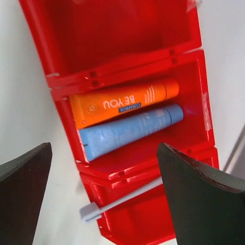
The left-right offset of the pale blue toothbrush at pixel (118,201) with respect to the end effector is 0.020 m right.
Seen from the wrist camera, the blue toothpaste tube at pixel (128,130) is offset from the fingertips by 0.033 m right.
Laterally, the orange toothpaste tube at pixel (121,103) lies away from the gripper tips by 0.021 m right.
